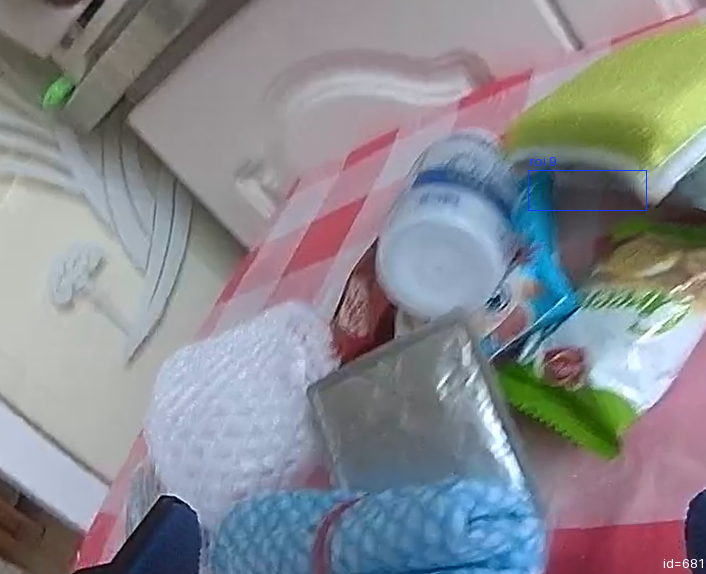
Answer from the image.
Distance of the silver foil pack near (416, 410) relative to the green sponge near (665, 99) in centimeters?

11.6cm

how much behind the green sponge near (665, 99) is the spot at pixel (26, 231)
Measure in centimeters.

42.6cm

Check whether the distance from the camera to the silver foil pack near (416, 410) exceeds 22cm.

No

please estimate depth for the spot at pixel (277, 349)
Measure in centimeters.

21.5cm

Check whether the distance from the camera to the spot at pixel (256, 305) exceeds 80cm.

No

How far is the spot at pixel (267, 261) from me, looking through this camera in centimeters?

44.4cm

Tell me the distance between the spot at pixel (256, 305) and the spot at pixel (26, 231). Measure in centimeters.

33.8cm

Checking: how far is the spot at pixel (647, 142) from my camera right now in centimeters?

15.4cm

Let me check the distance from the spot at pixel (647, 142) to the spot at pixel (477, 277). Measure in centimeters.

6.4cm

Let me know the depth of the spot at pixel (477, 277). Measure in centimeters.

18.3cm

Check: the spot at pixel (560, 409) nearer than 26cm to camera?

Yes

